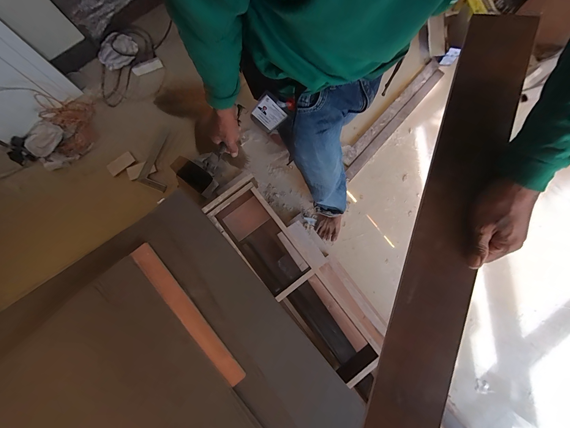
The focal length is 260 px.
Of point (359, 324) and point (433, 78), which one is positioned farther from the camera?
point (433, 78)

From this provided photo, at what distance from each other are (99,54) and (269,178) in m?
1.024

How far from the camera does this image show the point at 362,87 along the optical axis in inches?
20.29

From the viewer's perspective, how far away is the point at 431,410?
374 millimetres

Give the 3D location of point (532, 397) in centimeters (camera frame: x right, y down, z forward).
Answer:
(104.7, 77.6, 108.1)

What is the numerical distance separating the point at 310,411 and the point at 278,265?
52.6 centimetres

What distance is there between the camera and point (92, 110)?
1226 mm

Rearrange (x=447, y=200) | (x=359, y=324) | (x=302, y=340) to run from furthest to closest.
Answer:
1. (x=302, y=340)
2. (x=359, y=324)
3. (x=447, y=200)

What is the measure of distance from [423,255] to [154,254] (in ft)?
2.631

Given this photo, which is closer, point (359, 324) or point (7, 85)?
point (359, 324)

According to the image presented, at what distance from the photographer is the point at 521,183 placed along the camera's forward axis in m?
0.336

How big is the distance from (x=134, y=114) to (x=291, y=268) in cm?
105.8

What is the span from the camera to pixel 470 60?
1.440ft

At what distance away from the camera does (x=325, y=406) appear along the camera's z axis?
0.865 metres

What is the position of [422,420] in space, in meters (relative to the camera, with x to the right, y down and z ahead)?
(0.203, 0.305, 0.376)

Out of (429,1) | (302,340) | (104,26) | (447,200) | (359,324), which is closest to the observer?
(429,1)

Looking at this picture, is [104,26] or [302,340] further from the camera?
[104,26]

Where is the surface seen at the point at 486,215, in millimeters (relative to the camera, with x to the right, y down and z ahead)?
(286, 3, 364)

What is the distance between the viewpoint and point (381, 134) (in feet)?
4.024

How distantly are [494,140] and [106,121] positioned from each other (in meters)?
1.486

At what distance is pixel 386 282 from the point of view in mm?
1148

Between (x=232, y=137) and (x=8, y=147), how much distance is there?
133.4cm

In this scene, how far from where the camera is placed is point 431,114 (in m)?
1.240
